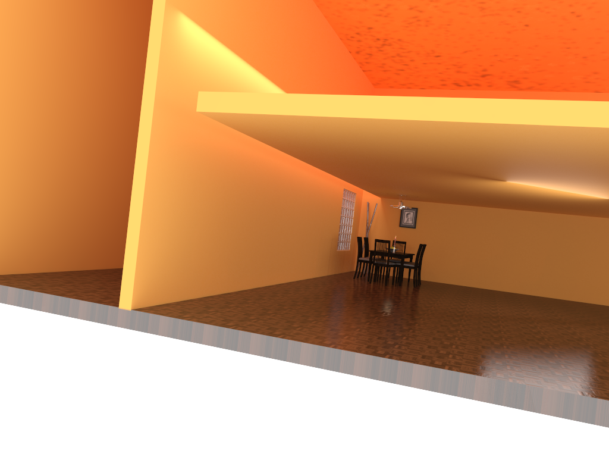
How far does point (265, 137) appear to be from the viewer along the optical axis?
530 centimetres

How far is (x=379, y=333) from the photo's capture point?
15.4ft

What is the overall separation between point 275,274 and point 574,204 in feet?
16.2

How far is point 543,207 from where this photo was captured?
384 inches

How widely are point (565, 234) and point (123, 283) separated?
9.17 m

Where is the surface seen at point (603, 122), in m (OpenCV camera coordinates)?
(1.91, -0.68, 3.37)

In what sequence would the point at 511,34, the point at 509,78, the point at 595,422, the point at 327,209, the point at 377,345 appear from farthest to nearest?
the point at 509,78
the point at 327,209
the point at 511,34
the point at 377,345
the point at 595,422

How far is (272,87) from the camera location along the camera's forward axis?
22.1ft

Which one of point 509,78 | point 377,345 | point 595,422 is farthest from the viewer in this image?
point 509,78

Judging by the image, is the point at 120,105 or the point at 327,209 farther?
the point at 327,209

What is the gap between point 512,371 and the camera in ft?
12.5

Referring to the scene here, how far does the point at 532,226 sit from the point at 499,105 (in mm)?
8048

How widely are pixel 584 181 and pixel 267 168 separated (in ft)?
12.2

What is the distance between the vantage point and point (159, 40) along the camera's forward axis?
14.8 ft

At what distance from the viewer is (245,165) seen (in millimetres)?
6253

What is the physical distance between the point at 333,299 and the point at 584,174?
317cm

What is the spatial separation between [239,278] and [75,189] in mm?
2295

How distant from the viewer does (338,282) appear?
894 centimetres

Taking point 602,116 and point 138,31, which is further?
point 138,31

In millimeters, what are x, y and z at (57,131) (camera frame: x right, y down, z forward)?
(-2857, -1120, 6113)

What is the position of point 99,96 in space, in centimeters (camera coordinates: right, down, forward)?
(-260, -167, 668)

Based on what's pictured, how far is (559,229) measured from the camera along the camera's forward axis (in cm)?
1069
